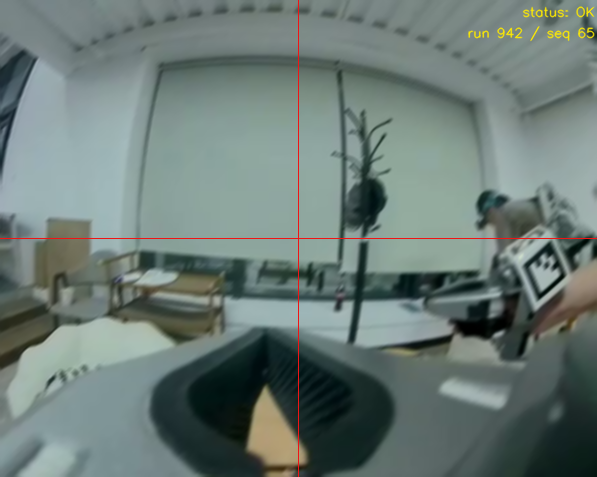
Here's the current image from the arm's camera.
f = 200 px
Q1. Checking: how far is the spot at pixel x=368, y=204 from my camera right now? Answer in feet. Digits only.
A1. 3.6

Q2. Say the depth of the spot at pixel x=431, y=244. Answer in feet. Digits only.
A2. 5.9

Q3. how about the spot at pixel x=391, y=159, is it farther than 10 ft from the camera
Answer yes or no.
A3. no

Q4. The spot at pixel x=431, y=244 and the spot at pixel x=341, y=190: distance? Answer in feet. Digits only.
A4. 3.3

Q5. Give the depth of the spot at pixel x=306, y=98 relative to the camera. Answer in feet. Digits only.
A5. 5.0

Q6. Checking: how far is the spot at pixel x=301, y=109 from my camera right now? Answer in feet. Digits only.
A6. 5.0

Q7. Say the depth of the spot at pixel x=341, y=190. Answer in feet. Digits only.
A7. 5.3

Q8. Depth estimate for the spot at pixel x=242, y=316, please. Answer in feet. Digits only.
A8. 4.6

